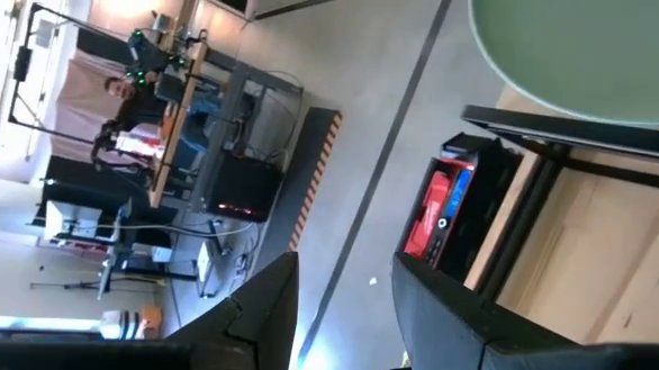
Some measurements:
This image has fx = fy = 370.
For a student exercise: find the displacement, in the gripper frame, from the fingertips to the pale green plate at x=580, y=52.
right by 166 mm, up by 70 mm and forward by 166 mm
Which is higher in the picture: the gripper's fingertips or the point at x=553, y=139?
the point at x=553, y=139
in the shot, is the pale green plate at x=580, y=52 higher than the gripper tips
yes
